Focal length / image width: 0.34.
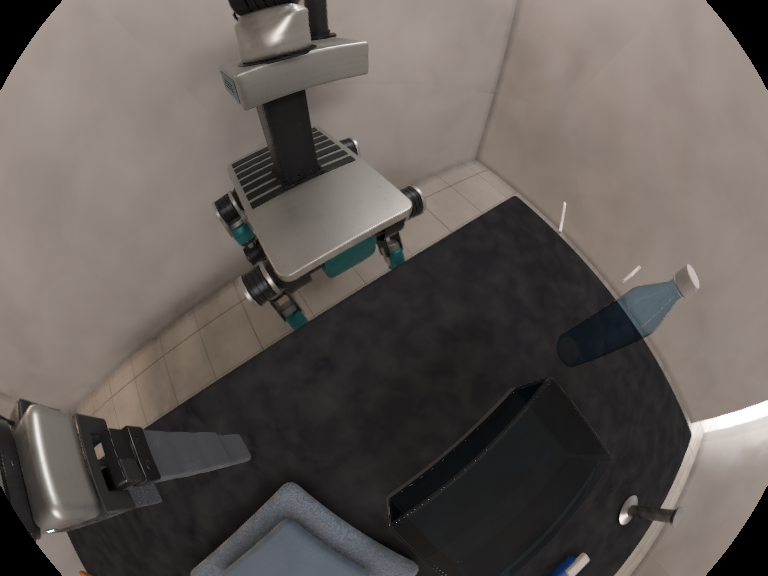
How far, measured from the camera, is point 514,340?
398 millimetres

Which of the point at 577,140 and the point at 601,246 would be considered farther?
the point at 601,246

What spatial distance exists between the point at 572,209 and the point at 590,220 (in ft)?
0.48

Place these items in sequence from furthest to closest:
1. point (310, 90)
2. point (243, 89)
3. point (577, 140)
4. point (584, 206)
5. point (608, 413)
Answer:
point (584, 206), point (577, 140), point (310, 90), point (608, 413), point (243, 89)

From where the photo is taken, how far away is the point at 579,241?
142.0cm

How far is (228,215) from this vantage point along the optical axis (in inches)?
27.93

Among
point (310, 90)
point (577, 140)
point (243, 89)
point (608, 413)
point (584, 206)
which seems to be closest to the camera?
point (243, 89)

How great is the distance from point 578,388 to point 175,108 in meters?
1.27

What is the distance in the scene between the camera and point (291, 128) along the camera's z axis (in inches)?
19.32

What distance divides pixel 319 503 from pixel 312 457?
71 mm

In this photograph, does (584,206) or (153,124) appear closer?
(153,124)

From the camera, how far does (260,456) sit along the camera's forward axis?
0.995ft

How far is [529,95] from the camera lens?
1117mm

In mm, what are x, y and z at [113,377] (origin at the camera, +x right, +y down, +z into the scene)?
(-1737, 575, 943)

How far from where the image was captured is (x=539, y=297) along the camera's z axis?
0.44 m

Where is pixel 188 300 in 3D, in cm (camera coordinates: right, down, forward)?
(-106.0, 6.8, 113.4)

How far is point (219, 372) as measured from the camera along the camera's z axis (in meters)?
1.05

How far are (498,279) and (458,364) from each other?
0.18 meters

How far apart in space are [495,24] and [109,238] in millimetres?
2125

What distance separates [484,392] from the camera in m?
0.36

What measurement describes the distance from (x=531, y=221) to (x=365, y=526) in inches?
26.62

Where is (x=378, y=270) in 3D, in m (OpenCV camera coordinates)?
(-0.028, -0.090, 1.330)

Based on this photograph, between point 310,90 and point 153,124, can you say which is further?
point 310,90
